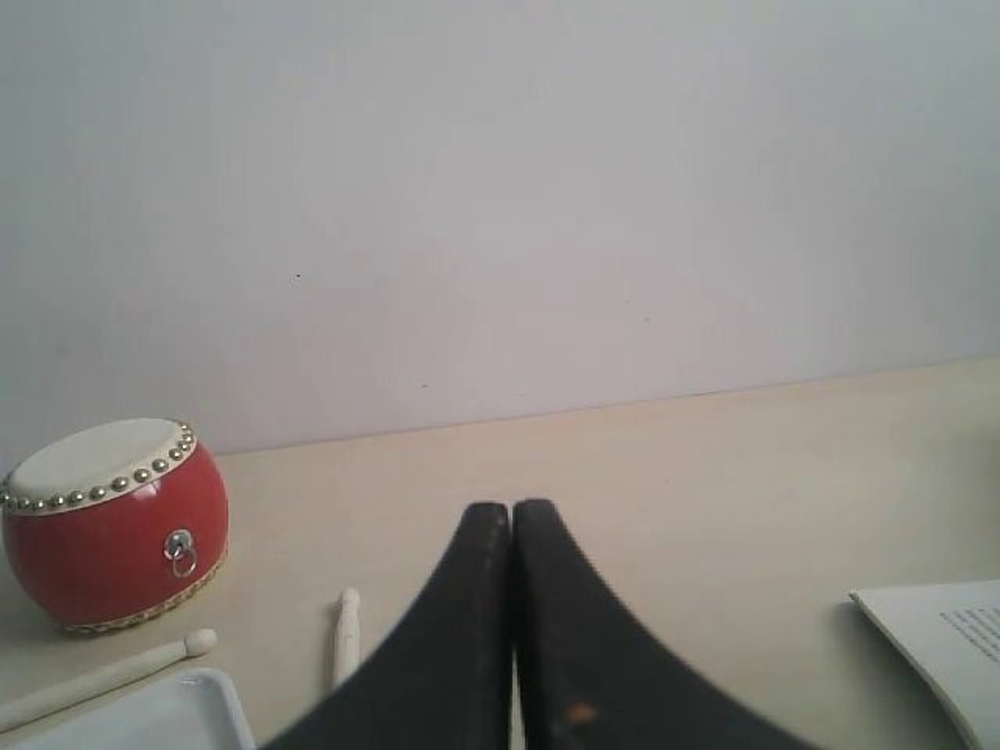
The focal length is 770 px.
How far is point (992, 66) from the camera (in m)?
0.597
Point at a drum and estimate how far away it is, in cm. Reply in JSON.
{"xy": [114, 524], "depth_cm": 47.5}
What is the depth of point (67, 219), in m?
0.647
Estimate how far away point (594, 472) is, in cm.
59.6
